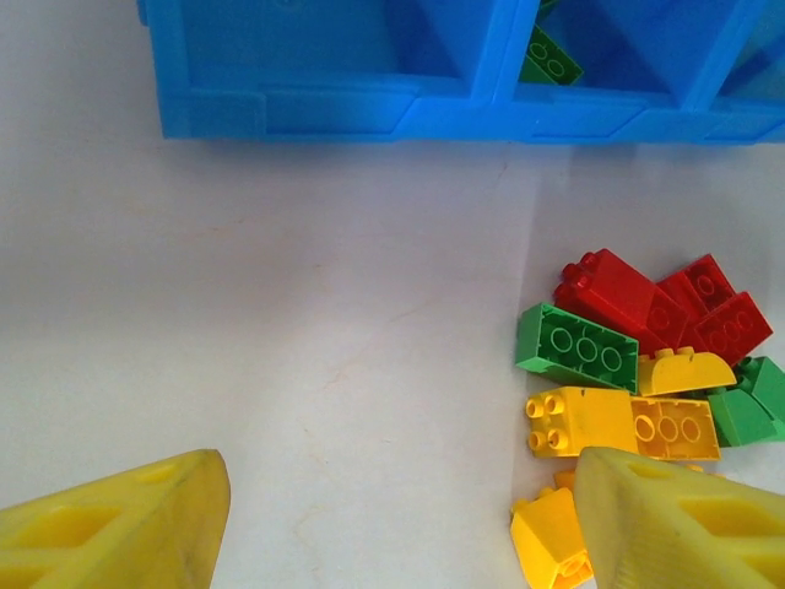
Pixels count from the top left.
In the photo, the green rectangular plastic brick located at (566,349) is found to the right of the gripper.
In the photo, the green lego located at (742,422) is found to the right of the gripper.
The fingertips would draw level with the green rectangular plastic brick located at (566,349) after a forward move of 14 cm.
Projected onto the approach axis, the distance from the fingertips to the green lego located at (742,422) comes to 14 cm.
